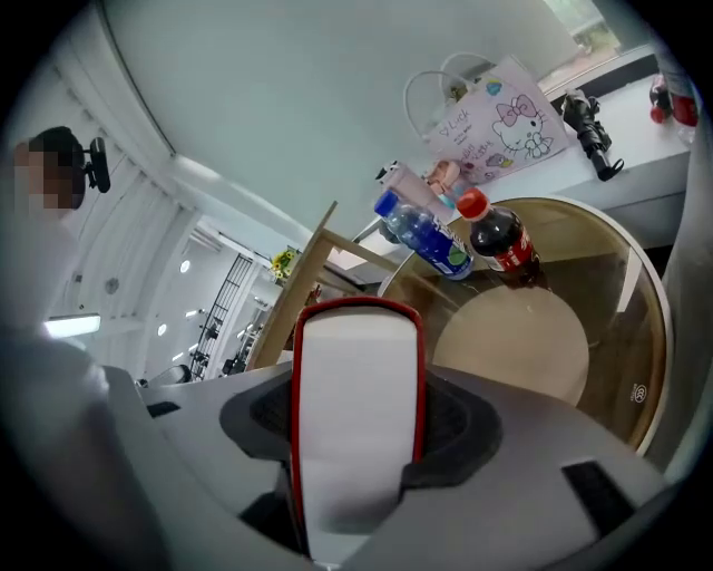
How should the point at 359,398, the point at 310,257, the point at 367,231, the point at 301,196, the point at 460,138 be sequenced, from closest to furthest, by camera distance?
the point at 359,398, the point at 460,138, the point at 310,257, the point at 301,196, the point at 367,231

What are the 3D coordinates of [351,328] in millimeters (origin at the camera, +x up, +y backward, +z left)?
(-23, -77, 3)

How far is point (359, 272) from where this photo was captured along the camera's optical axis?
1.44 meters

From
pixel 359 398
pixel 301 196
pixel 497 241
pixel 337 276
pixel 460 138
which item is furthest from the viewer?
pixel 337 276

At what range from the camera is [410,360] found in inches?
2.77

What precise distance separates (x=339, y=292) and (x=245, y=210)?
3.857 ft

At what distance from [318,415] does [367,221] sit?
1091mm

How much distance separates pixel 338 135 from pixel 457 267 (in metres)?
0.67

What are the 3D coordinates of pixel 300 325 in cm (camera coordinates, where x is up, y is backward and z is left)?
(-2.2, -7.7, 2.7)

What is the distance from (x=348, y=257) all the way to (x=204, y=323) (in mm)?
7484

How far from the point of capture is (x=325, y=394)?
0.07m

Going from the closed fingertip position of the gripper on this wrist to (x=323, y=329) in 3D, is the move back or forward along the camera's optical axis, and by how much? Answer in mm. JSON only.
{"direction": "back", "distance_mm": 30}

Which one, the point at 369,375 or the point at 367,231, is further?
the point at 367,231

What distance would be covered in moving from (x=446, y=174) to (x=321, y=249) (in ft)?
1.54

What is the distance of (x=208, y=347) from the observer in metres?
5.45

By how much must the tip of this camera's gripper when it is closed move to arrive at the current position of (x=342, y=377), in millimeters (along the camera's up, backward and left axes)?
(10, 39, -1)

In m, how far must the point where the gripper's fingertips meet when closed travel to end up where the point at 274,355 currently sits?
0.54

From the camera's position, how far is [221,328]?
5.67 m

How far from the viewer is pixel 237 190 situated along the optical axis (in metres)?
1.18

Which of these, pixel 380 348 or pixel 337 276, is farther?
pixel 337 276

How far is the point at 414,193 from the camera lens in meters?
0.44

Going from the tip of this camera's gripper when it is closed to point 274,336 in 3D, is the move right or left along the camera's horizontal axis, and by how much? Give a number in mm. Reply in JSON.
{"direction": "left", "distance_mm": 261}

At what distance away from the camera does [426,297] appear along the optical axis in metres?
0.63

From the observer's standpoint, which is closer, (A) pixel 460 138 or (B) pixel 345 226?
(A) pixel 460 138

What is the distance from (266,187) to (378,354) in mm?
1400

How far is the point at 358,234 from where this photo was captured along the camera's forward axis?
4.119ft

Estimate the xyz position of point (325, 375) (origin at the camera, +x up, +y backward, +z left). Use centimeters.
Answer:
(-4.2, -6.8, 1.4)
